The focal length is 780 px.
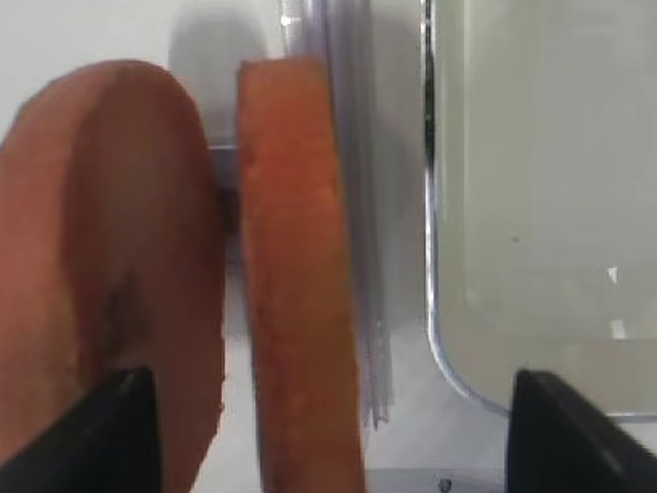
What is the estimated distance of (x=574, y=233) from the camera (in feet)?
0.68

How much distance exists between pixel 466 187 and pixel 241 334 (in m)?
0.08

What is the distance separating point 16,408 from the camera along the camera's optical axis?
0.395 feet

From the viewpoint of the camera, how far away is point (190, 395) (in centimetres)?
16.8

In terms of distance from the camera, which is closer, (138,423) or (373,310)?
(138,423)

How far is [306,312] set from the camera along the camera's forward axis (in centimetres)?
11.5

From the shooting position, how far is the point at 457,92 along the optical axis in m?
0.19

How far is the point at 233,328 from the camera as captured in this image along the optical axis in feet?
0.74

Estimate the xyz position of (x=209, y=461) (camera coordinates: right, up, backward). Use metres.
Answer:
(-0.037, -0.067, -0.249)

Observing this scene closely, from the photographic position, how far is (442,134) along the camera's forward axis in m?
0.20

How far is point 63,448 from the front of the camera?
0.302 ft

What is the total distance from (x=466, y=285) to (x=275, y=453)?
107 mm

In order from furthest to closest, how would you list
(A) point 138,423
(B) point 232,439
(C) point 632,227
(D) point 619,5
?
(B) point 232,439, (C) point 632,227, (D) point 619,5, (A) point 138,423

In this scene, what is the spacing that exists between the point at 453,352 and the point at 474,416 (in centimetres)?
3.4

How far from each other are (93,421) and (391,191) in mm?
123

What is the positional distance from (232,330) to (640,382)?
4.38 inches

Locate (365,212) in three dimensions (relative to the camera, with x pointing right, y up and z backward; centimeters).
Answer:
(1.0, 0.9, -20.9)

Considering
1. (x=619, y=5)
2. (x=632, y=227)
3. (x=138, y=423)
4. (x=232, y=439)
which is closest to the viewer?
(x=138, y=423)

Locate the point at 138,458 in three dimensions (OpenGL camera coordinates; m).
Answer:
(-0.026, -0.029, -0.109)

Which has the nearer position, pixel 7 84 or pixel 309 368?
pixel 309 368

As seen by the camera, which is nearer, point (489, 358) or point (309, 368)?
point (309, 368)

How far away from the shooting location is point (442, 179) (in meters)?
0.20

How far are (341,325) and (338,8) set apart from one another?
10.1cm
